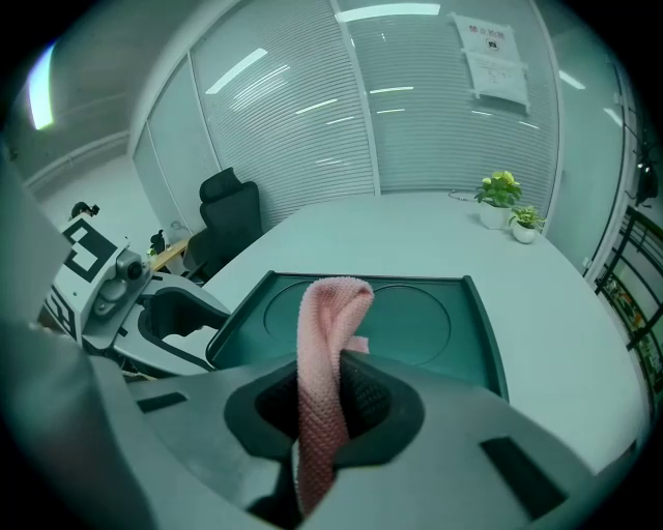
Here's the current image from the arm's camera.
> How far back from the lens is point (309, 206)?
about 841 millimeters
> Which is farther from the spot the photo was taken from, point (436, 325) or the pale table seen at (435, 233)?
the pale table seen at (435, 233)
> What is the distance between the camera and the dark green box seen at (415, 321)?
about 113 millimeters
